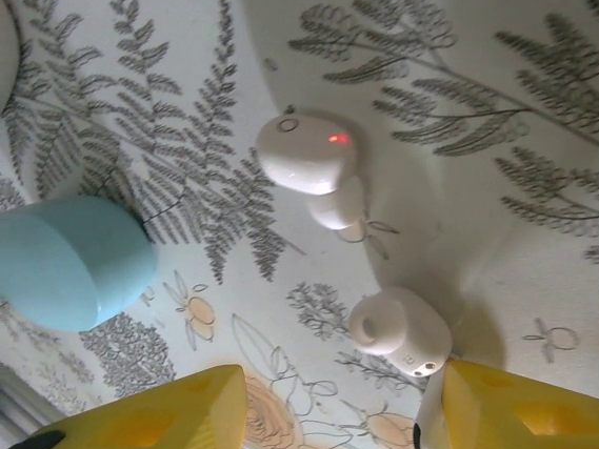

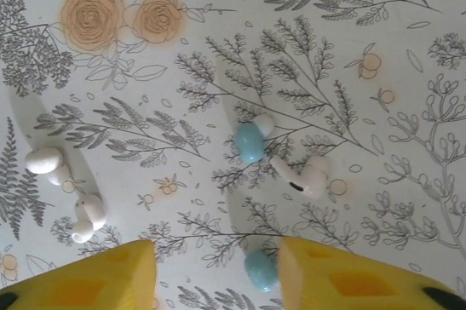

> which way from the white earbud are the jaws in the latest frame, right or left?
right
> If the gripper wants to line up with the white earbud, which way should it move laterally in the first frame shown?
right
